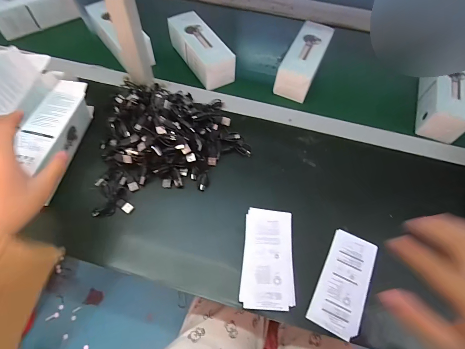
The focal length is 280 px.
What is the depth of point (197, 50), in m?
0.52
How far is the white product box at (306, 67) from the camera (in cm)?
53.7
